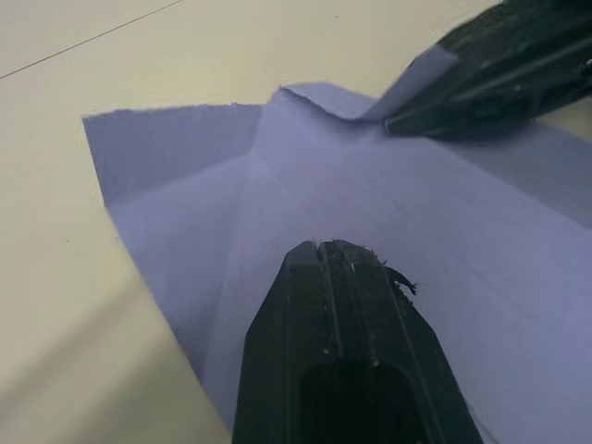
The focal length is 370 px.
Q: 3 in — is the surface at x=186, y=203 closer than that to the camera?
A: no
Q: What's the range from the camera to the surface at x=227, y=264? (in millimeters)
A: Looks like 100 mm.
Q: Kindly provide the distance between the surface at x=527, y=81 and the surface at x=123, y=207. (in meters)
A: That's roughly 0.119 m.
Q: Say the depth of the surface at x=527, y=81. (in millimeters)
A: Its depth is about 98 mm.
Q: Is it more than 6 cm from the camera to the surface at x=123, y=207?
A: yes
